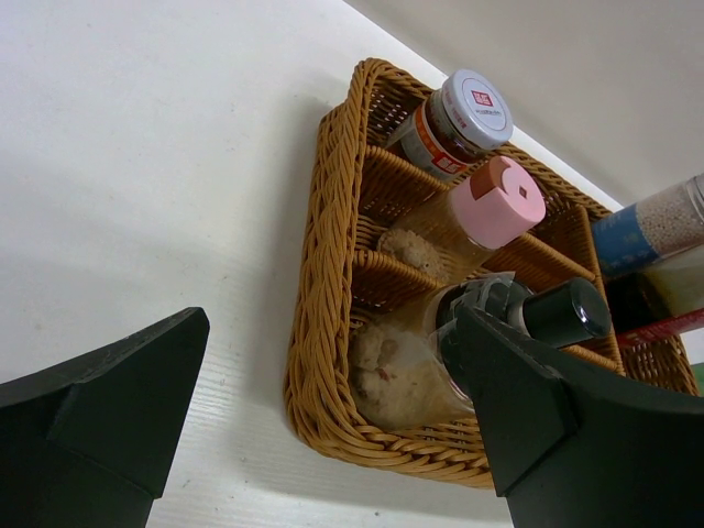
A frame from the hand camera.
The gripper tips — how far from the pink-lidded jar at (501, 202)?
about 139 millimeters
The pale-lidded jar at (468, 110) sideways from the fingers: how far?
right by 88 millimeters
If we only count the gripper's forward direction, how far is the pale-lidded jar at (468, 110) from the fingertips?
about 182 millimeters
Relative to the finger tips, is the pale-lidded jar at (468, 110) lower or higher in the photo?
higher
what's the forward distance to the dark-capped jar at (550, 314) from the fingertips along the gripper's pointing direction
about 9 millimeters
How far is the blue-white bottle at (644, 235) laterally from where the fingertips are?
right by 276 millimeters
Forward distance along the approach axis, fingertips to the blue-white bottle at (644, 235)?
about 185 millimeters
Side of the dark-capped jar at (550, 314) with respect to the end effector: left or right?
right
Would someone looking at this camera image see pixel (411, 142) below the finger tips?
no
